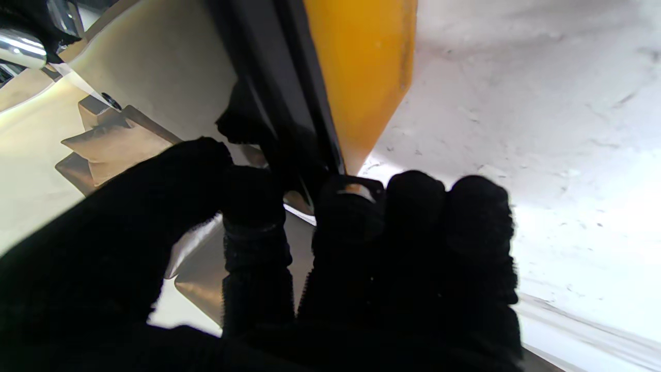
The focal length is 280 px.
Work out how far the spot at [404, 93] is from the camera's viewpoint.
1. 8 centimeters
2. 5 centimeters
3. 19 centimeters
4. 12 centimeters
4
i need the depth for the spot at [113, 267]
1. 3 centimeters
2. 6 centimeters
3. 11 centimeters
2
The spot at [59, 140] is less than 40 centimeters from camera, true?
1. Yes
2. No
2
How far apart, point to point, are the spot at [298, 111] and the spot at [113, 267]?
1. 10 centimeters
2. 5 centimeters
2
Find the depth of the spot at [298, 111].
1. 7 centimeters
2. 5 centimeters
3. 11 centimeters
1
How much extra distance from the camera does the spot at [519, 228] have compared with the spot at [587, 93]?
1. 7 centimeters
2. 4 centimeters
1
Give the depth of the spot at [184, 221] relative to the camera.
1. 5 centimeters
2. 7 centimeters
2
